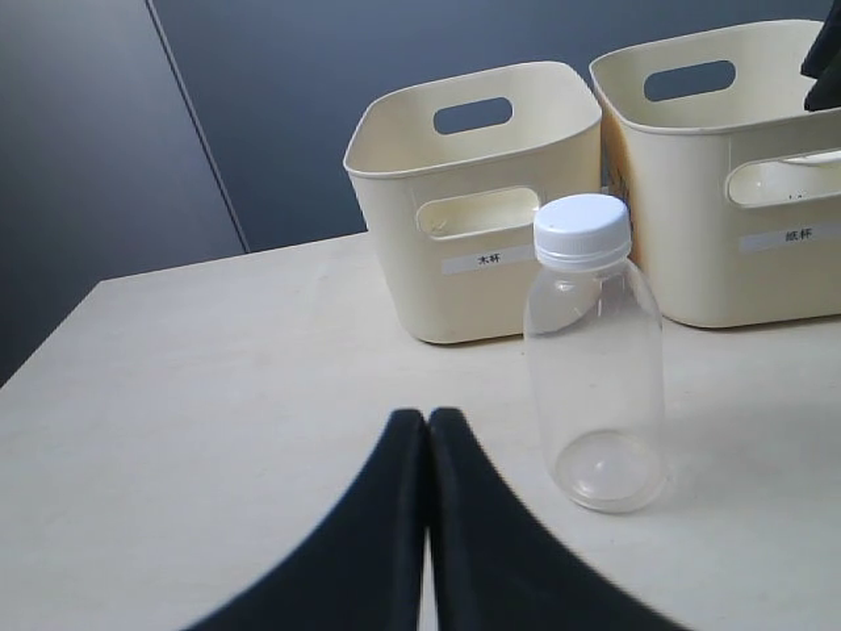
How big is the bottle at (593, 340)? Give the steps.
Physical size ≈ 16.7 cm
Opposite edges: (585, 193), (604, 513)
Size in the image = √((604 - 585)² + (513 - 193)²) = 321 px
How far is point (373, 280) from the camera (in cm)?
63.0
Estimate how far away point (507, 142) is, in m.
0.652
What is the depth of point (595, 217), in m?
0.289
